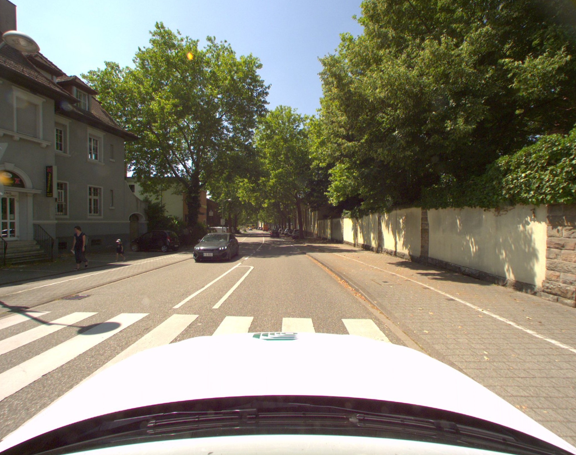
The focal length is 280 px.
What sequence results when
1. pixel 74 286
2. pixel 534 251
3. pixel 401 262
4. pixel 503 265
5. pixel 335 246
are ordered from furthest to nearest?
pixel 335 246 → pixel 401 262 → pixel 74 286 → pixel 503 265 → pixel 534 251

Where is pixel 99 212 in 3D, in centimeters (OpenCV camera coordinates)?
(-1313, -100, 1834)

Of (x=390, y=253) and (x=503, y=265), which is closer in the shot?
(x=503, y=265)

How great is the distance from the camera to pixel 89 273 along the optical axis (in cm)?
977

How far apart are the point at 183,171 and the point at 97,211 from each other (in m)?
11.7

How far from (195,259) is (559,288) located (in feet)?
45.4

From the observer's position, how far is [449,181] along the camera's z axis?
10.0m

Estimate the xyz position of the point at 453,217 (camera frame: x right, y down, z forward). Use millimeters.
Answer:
(5191, -326, 9054)

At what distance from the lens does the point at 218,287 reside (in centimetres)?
735

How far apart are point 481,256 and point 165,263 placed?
12031 mm

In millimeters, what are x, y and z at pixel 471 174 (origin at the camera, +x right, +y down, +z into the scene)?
(5559, -1604, 8786)

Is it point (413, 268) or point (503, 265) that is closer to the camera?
point (503, 265)

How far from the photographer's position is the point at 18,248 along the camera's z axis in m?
11.8

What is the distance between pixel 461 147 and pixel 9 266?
1706cm

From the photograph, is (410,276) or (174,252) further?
(174,252)

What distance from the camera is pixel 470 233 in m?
8.22

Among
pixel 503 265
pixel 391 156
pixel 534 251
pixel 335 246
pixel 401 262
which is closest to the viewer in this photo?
pixel 534 251

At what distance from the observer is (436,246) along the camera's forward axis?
10088mm

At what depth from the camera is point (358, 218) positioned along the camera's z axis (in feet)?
70.1

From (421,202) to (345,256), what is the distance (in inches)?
205

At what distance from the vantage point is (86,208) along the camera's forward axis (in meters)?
17.2

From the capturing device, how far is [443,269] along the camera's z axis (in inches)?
376

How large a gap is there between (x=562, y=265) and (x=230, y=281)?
744 centimetres
